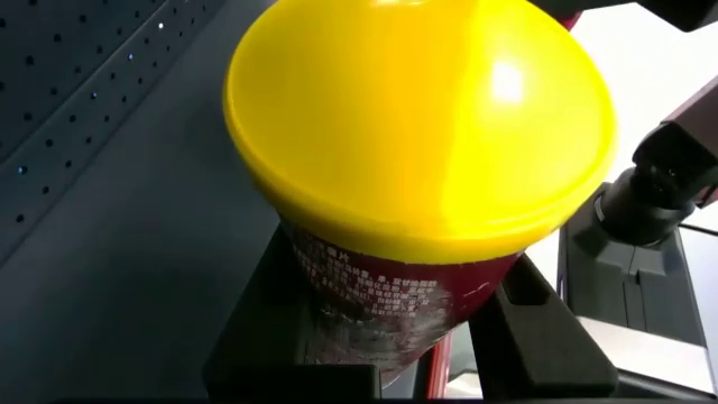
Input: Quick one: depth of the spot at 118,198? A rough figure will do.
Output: 0.27 m
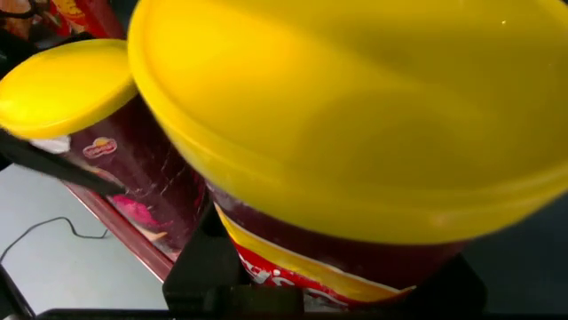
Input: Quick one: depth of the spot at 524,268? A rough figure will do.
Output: 0.24 m
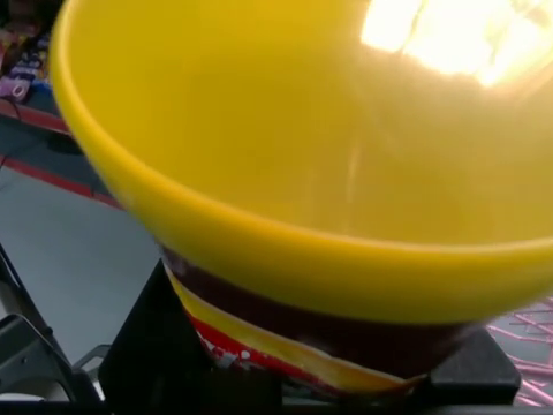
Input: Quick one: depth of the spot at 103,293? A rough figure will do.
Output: 1.12 m
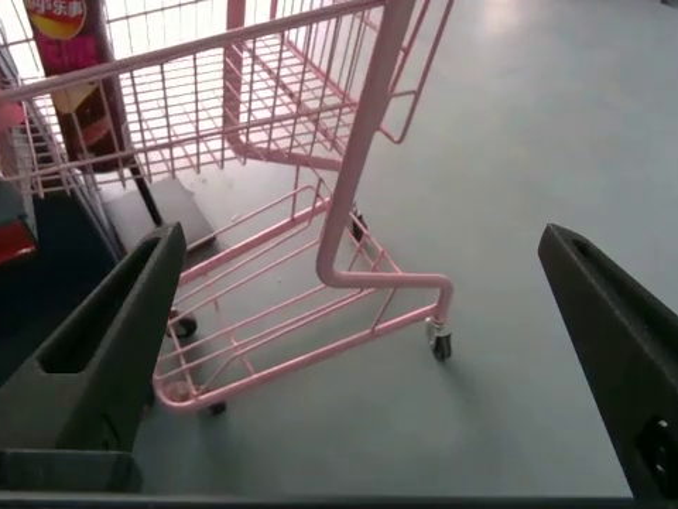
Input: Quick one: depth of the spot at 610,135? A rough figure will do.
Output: 1.62 m
